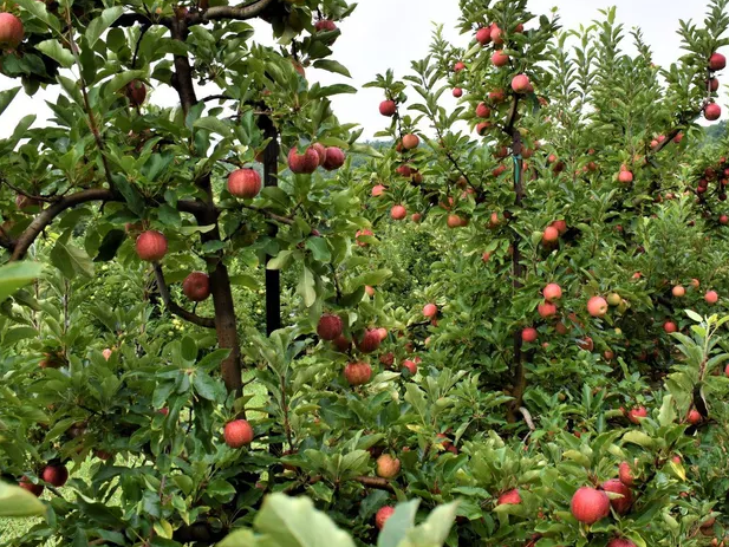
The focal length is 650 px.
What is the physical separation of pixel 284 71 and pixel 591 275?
2.11 meters

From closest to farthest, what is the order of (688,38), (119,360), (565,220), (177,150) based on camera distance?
(177,150) → (119,360) → (565,220) → (688,38)

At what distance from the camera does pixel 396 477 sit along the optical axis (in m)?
1.67

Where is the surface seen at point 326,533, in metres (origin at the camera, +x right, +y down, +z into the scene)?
(-0.03, 0.18, 0.46)

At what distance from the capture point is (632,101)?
4.47 m

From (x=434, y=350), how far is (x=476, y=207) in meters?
0.72

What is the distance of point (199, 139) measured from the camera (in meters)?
1.50

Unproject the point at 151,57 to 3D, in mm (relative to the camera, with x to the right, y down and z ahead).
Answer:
(-490, -498, 1470)

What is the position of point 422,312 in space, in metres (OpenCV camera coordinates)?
(0.30, 0.20, 3.35)

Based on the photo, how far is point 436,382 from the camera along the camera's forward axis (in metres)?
1.84

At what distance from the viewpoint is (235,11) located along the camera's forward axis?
165cm

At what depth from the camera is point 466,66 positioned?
3.57m

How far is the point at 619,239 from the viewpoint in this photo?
3.98 m

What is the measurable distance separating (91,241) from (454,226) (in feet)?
6.34

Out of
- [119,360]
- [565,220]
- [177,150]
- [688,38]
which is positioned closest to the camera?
[177,150]

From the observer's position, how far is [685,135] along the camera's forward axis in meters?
4.23

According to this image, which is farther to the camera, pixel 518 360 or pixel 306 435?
pixel 518 360

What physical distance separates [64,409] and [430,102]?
7.33ft

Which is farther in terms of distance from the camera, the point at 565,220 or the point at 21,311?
the point at 565,220

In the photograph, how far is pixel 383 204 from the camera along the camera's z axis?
345 centimetres

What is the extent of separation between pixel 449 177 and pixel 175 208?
1980 millimetres

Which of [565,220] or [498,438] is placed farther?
[565,220]

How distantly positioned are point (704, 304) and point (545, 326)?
1888mm
